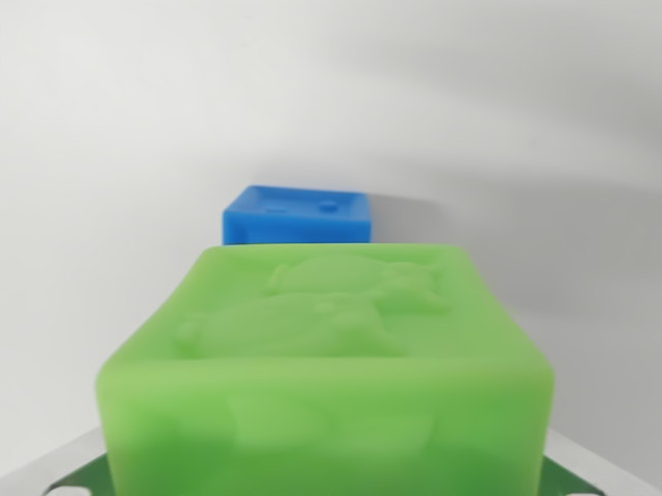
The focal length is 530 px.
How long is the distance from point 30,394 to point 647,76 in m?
0.327

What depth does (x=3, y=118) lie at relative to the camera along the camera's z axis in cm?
23.4

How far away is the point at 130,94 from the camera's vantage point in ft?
0.755

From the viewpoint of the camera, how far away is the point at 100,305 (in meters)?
0.258

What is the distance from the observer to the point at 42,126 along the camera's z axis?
9.24 inches

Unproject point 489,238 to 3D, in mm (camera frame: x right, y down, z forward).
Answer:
(74, -4, 244)

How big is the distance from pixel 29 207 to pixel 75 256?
2.9 centimetres

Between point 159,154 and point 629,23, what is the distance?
207 mm

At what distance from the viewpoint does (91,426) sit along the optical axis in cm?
27.8

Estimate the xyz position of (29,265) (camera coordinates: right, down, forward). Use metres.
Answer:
(-0.142, 0.008, 0.253)

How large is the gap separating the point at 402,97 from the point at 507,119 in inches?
1.84

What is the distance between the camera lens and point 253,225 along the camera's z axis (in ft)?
0.634

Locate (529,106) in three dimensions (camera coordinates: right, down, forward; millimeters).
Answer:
(85, -61, 227)

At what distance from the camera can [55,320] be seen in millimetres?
261

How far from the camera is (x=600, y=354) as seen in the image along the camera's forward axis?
0.851 ft

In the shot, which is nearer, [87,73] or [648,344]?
[87,73]

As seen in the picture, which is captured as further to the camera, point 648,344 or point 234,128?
point 648,344

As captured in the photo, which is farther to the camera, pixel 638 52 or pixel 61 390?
pixel 61 390

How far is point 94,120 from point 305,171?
0.310 ft

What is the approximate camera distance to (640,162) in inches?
9.16

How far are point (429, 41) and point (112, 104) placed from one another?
0.138m
